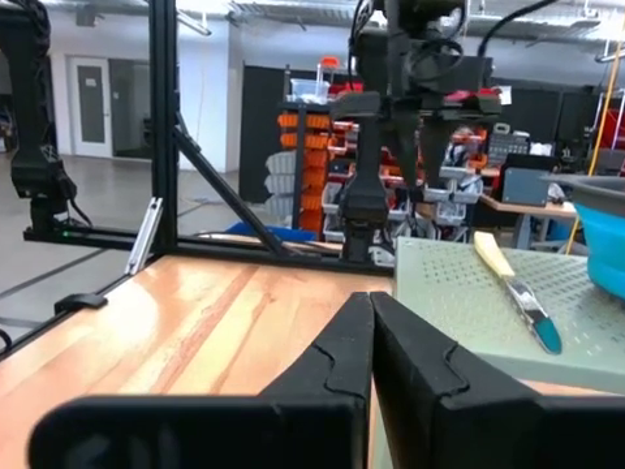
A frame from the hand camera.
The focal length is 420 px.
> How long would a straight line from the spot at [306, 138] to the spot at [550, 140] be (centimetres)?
The distance is about 258.9 centimetres.
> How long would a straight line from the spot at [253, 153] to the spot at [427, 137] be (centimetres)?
The distance is about 361.0 centimetres.
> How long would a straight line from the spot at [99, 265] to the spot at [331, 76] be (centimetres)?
The distance is about 233.0 centimetres.
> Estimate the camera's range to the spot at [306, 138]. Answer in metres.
Maybe 2.621 metres.
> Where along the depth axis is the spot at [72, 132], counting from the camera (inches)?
About 194.7 inches.
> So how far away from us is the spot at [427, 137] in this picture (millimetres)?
The camera is 458 millimetres from the spot at [427, 137].
